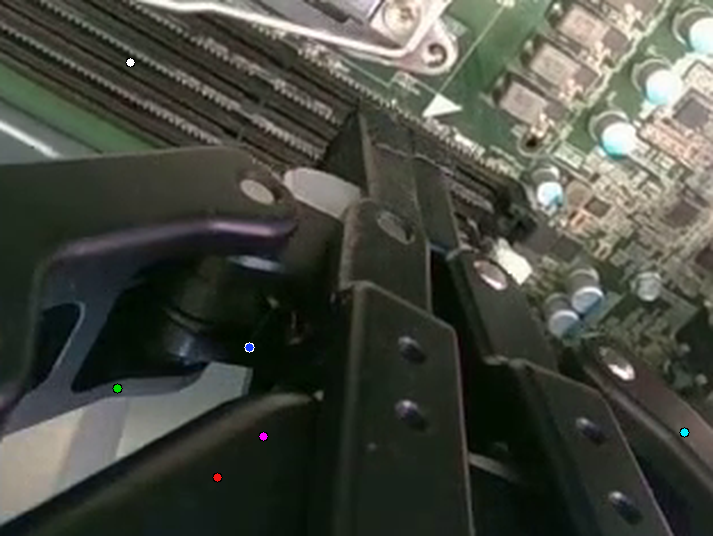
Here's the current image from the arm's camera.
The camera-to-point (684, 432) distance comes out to 11.2 cm.
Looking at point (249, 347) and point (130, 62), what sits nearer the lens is point (249, 347).
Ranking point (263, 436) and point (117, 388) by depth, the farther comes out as point (117, 388).
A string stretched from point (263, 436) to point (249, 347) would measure 3.1 cm.
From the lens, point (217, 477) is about 7.5 cm away.
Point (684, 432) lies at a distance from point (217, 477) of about 6.3 cm.
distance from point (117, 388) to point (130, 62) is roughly 11.4 cm
